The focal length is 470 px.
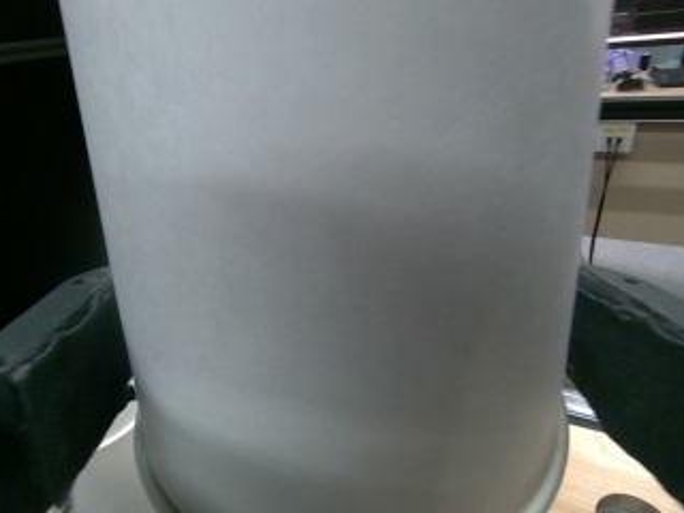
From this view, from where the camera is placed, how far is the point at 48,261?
3.500ft

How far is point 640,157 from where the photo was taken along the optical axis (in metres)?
1.327

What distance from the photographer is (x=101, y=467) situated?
0.156m

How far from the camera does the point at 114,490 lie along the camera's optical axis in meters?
0.161

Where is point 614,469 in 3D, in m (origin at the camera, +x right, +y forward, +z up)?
(0.227, 0.404, -0.178)

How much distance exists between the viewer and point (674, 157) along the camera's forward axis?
1296mm

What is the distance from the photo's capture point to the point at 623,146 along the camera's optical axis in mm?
1316

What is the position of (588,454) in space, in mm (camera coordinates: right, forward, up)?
(214, 419, -172)

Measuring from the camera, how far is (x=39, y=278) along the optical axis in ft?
3.446

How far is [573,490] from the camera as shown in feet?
1.277

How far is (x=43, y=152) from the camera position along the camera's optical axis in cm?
102.2
